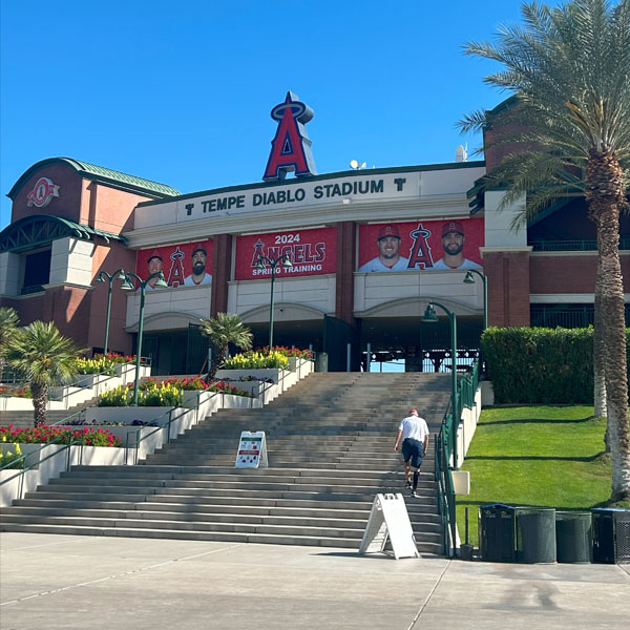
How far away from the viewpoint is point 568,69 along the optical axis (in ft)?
70.1

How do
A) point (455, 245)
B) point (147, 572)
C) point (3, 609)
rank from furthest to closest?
1. point (455, 245)
2. point (147, 572)
3. point (3, 609)

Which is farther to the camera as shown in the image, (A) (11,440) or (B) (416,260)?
(B) (416,260)

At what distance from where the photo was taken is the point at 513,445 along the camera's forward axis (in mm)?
23266

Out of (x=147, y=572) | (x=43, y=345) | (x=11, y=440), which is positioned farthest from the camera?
(x=43, y=345)

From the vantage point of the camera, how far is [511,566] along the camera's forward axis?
1277 centimetres

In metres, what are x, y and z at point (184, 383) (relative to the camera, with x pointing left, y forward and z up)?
(4.48, 27.92, -2.35)

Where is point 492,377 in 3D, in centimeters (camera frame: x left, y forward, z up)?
(-669, 3066, -235)

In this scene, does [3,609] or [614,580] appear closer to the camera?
[3,609]

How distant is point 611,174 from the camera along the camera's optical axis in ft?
72.4

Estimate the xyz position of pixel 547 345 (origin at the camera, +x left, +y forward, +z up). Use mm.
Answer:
(-8643, 30312, -1151)

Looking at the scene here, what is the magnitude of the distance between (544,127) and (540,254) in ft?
40.9

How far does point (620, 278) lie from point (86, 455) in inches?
588

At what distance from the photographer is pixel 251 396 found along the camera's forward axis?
2900 cm

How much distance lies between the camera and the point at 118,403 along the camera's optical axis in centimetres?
2703

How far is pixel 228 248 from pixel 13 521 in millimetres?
28092

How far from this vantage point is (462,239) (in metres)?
40.0

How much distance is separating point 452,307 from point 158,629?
3251 cm

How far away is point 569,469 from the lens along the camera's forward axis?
20.7 meters

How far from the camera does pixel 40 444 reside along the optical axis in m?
21.1

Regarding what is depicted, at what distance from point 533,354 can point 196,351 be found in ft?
64.5

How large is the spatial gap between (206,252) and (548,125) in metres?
25.8

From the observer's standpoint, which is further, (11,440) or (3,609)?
(11,440)
